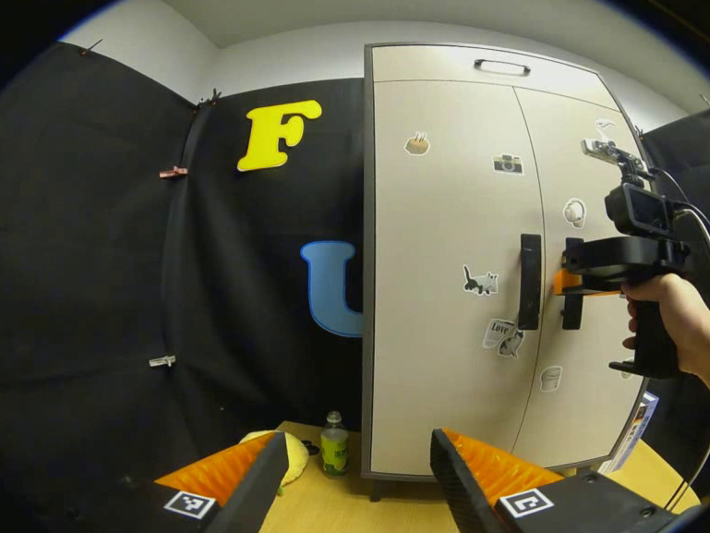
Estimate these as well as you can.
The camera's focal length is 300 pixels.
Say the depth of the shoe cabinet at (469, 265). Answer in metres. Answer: About 0.410 metres
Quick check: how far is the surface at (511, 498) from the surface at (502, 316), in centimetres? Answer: About 38.1 centimetres
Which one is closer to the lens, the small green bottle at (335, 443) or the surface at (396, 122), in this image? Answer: The surface at (396, 122)
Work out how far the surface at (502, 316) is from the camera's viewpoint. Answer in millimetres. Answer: About 397 millimetres
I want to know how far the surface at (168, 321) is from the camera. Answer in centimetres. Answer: About 83.4 centimetres
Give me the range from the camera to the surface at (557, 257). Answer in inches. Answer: About 15.1 inches
